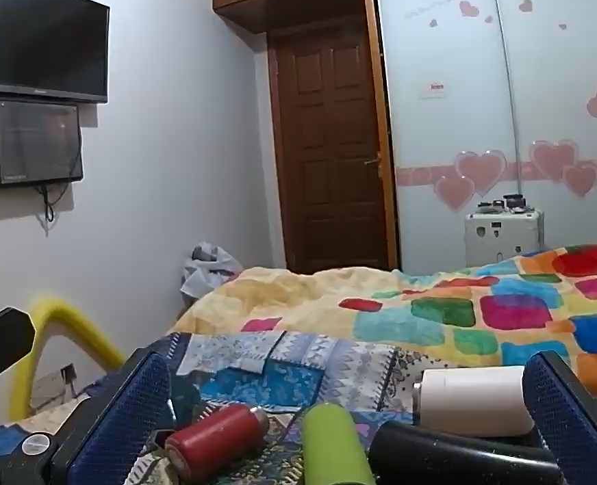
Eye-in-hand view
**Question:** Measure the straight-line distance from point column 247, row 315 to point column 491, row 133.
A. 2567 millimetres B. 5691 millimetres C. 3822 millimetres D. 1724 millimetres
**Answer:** D

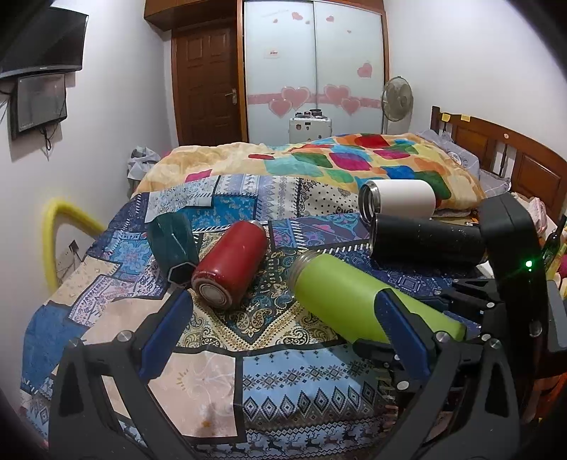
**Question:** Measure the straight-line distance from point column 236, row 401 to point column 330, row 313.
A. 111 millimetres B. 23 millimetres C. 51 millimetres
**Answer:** A

